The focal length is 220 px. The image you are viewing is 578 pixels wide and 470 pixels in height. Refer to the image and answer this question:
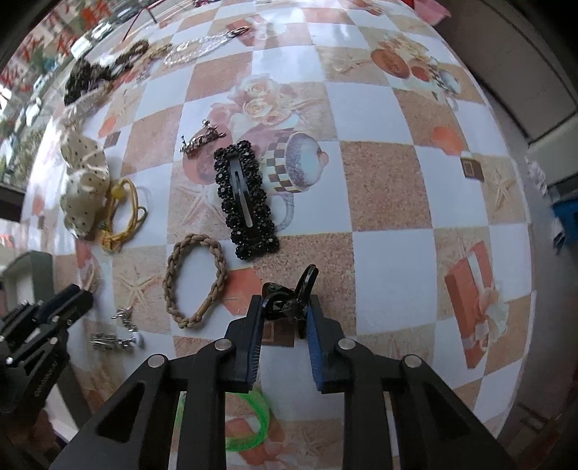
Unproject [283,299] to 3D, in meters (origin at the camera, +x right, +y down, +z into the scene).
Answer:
(0.000, 0.029, 0.120)

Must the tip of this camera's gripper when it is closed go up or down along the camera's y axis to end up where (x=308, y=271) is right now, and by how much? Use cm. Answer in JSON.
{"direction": "up", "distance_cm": 2.3}

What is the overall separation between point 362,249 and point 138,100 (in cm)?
27.2

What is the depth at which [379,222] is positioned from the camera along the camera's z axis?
0.14 metres

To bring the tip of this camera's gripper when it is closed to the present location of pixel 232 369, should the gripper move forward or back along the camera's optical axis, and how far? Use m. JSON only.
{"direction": "back", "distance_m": 0.064}

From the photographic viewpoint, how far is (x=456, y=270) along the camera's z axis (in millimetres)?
125

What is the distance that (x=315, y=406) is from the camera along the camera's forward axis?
125mm

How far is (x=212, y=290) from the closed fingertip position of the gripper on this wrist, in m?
0.05

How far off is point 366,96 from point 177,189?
17.0 cm

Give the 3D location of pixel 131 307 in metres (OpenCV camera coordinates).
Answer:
(-0.122, 0.049, 0.143)

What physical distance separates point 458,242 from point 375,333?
0.09 m

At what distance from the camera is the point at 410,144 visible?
13.8 cm

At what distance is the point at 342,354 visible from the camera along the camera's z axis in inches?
2.68

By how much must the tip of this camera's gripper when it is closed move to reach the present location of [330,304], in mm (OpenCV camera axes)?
(28, 0, 3)

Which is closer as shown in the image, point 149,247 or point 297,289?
point 297,289

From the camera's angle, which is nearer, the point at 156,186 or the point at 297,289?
the point at 297,289

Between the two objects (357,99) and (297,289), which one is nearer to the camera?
(297,289)

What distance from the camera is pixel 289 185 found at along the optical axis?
14.2 centimetres

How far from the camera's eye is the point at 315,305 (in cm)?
10.5

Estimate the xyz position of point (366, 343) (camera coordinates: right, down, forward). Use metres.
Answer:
(0.054, 0.063, 0.128)

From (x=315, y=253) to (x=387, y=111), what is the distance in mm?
132

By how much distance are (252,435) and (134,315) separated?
0.13 m

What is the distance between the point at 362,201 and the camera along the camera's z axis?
0.449 ft

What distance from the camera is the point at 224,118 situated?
0.500 ft
